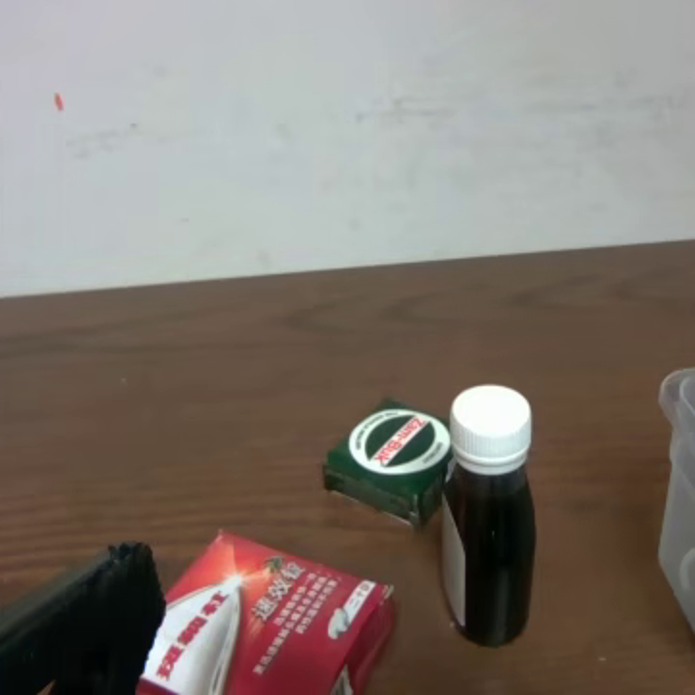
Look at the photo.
A crop window starts centred on the image; to move it farther from the white cap at 489,417, should it slide left or right?
left
If this photo were placed immediately to the right of another photo, would the white cap at 489,417 be closer to the join than to this photo's outer edge?
no
